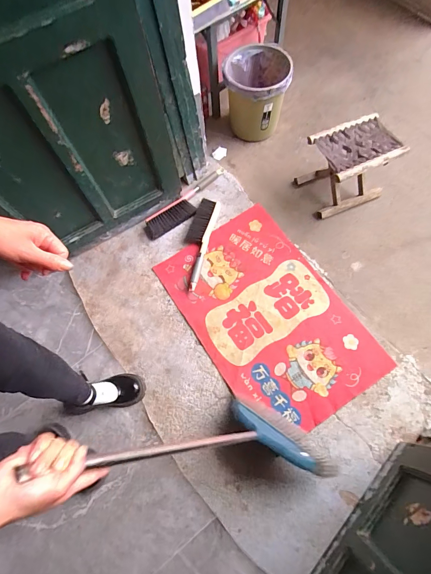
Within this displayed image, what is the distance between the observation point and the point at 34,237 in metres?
0.440

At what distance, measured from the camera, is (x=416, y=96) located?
1.463m

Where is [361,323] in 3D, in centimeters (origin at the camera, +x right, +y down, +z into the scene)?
(50.5, 12.4, 112.8)

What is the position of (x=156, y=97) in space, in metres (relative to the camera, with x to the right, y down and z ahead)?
(-0.173, -0.555, 0.955)

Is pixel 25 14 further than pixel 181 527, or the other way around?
pixel 181 527

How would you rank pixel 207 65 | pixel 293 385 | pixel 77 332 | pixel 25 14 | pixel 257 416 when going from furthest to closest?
pixel 207 65 → pixel 77 332 → pixel 293 385 → pixel 257 416 → pixel 25 14

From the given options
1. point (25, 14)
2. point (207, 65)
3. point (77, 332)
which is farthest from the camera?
point (207, 65)

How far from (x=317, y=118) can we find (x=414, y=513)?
1505 mm

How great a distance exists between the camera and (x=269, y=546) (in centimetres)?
91.7

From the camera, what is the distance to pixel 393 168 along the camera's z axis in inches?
51.72

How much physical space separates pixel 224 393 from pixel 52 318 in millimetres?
709

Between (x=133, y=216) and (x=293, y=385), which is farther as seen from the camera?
(x=133, y=216)

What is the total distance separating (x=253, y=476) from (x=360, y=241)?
0.901 m

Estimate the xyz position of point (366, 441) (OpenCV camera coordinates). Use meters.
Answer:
(0.459, 0.471, 0.996)

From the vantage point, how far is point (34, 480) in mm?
372

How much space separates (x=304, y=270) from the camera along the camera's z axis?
3.964ft

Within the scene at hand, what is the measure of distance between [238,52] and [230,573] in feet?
5.752

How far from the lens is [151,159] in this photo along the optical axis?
1.129 m

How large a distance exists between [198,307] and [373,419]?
2.201ft

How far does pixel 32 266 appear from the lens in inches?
17.86

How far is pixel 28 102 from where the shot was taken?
78.4cm

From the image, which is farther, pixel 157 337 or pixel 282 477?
pixel 157 337

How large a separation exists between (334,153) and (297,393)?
83.6cm
